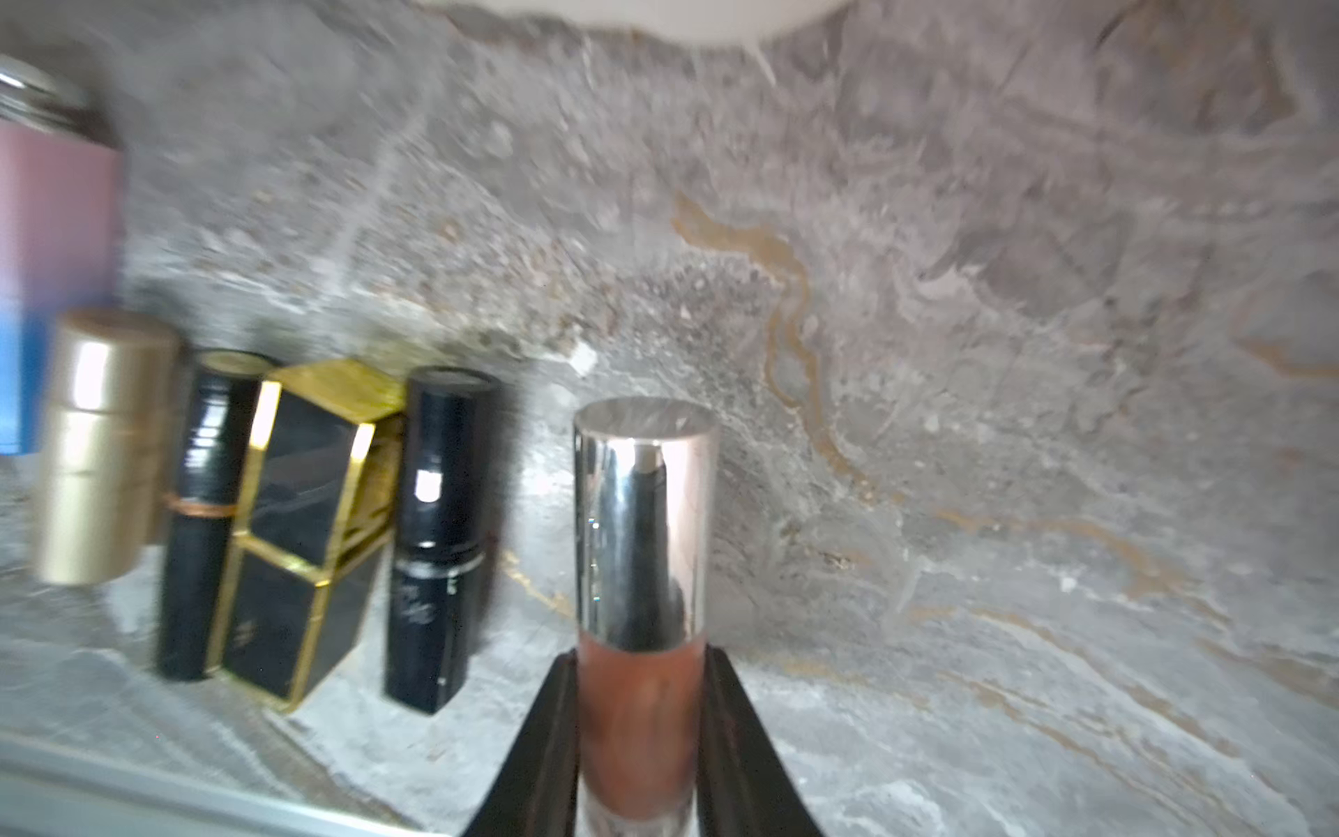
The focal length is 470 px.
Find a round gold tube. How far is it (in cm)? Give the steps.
Position in the image: (102, 450)
Edge pixels: (88, 585), (124, 311)
Size in pixels = √((124 - 88)² + (585 - 311)²) = 276 px
Physical size ≈ 6.9 cm
Distance = focal length × physical size / size in pixels = 470 × 6.9 / 276 = 11.8 cm
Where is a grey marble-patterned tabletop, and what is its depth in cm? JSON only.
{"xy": [1015, 363], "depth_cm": 9.7}
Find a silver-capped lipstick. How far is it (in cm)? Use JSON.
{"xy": [645, 522], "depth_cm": 7.0}
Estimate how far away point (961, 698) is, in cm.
11.3
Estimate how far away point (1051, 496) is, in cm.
10.1
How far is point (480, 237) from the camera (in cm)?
10.4
